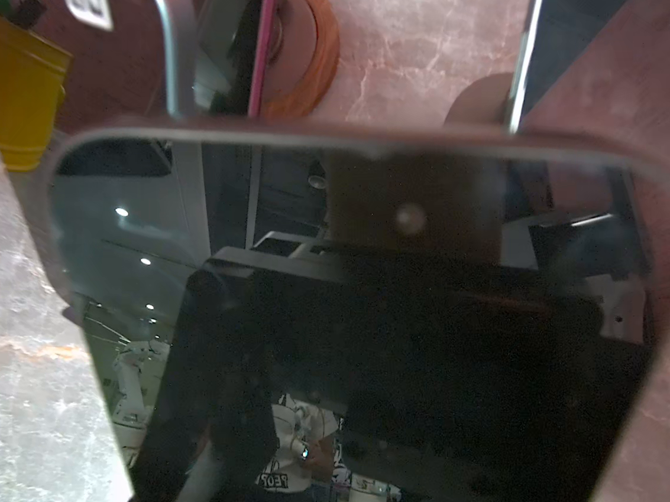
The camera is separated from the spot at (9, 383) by 20 cm.
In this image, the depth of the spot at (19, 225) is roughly 21 cm.
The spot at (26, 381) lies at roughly 20 cm from the camera.
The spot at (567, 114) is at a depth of 13 cm.
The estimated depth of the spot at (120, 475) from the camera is 19 cm.
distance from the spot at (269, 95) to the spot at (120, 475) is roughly 19 cm
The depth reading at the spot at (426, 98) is 21 cm.
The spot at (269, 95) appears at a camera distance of 21 cm.
